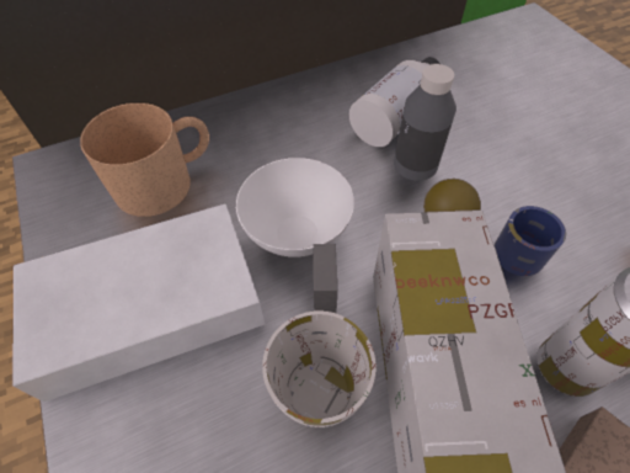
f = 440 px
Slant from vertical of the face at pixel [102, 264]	90 degrees
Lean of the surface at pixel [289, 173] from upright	23 degrees
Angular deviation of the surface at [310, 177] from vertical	28 degrees
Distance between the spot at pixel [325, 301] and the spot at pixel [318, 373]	0.067 m
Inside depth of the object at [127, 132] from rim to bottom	0.078 m
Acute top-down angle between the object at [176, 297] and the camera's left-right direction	21 degrees
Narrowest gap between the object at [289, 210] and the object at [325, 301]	0.007 m
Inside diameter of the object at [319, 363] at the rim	0.076 m
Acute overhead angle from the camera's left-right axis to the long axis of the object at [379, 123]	51 degrees
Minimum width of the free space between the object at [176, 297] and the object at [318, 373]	0.042 m
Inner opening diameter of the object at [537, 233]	0.044 m
